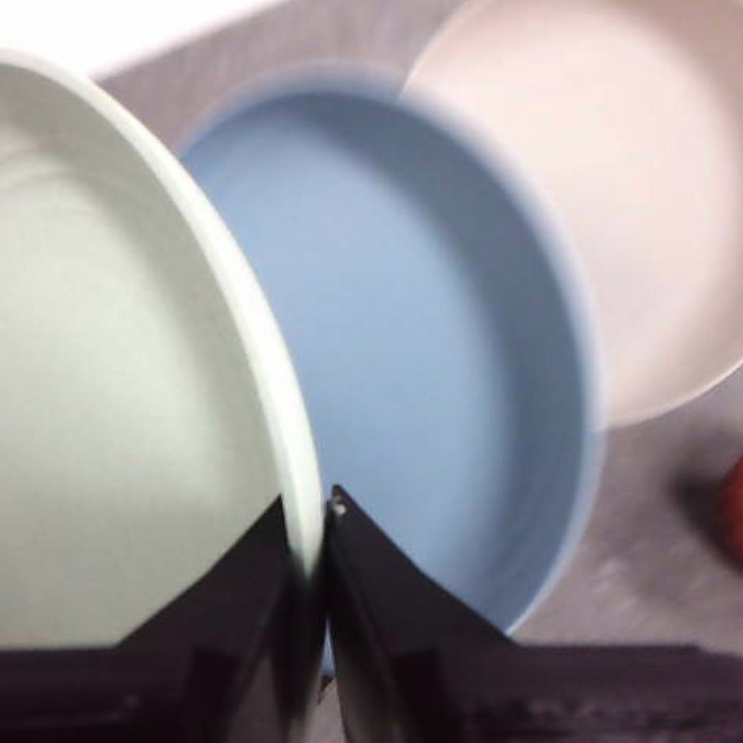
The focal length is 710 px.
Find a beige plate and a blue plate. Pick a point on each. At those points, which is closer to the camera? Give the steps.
Beige plate: pixel (630, 193), depth ≈ 32.4 cm
Blue plate: pixel (428, 349), depth ≈ 23.3 cm
Depths: 23.3 < 32.4
Answer: blue plate
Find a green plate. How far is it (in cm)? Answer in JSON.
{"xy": [35, 366], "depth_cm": 18.2}
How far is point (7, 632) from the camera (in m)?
0.197
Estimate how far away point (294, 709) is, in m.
0.107
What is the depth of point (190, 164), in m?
0.261
